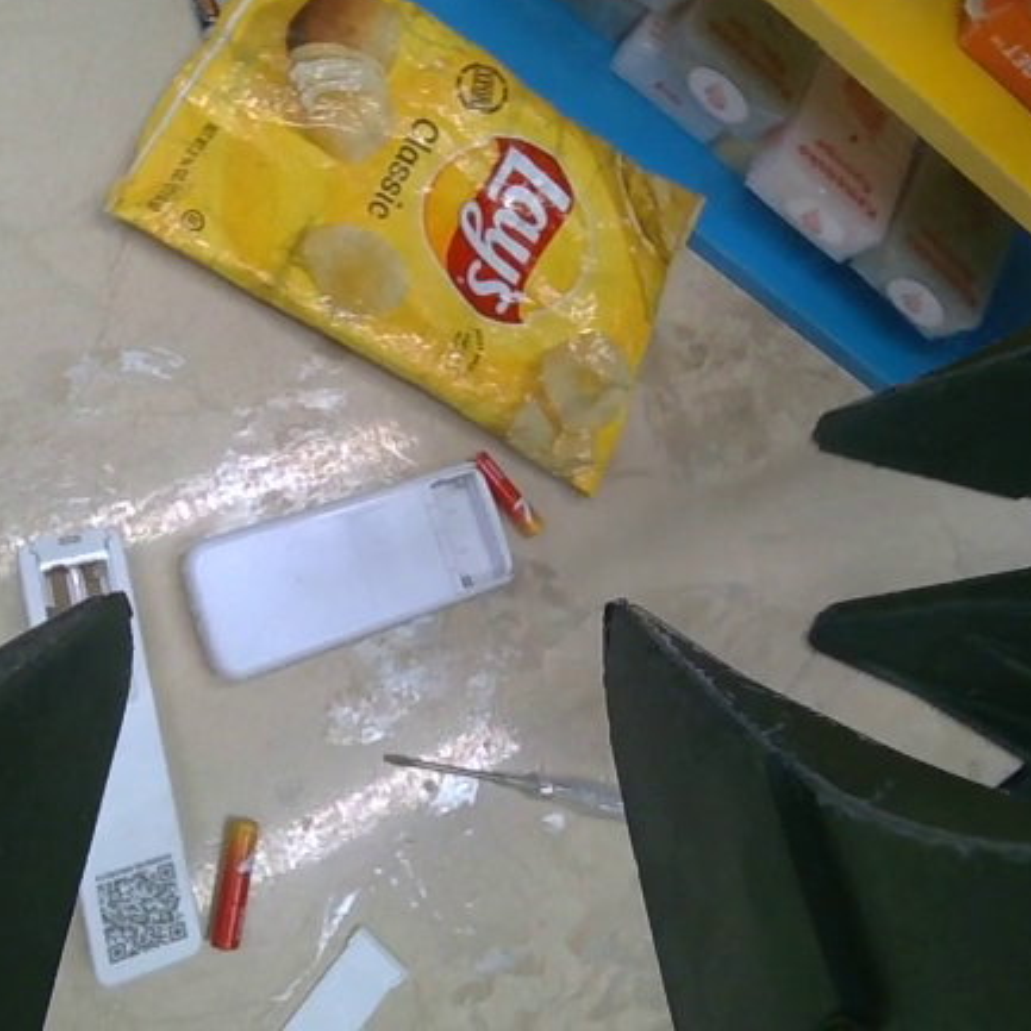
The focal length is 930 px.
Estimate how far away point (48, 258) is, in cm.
35.8
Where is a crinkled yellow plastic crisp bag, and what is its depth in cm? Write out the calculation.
Position in the image: (339, 155)
Edge pixels: (191, 64), (651, 334)
Span in pixels = √((651 − 191)² + (334 − 64)²) = 533 px
Real span ≈ 23.6 cm
Distance from the camera = focal length × real span ÷ span in pixels = 930 × 23.6 ÷ 533 = 41.2 cm
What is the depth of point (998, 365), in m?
0.276
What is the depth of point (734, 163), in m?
0.489
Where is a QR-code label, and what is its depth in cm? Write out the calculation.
Position in the image: (139, 898)
Edge pixels: (133, 866), (149, 951)
Span in pixels = √((149 − 133)² + (951 − 866)²) = 86 px
Real span ≈ 2.8 cm
Distance from the camera = focal length × real span ÷ span in pixels = 930 × 2.8 ÷ 86 = 30.3 cm
